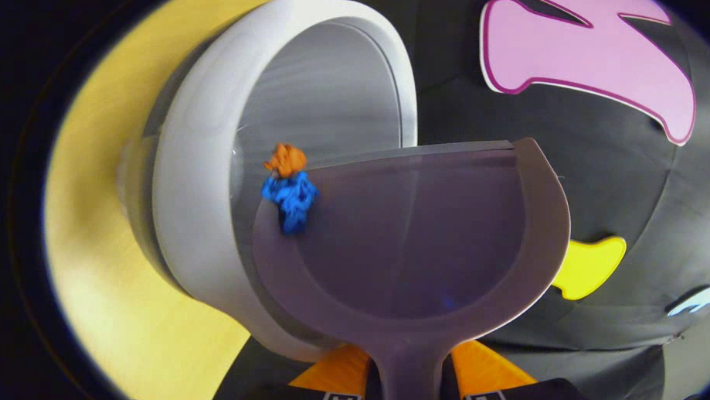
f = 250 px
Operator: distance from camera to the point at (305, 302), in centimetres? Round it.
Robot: 13 cm.
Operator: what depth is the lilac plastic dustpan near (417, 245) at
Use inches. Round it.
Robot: 6 in.
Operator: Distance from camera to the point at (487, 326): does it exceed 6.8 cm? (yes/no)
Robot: Yes.
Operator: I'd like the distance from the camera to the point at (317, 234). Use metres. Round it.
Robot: 0.17 m.
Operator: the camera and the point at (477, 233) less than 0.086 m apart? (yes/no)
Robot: No.
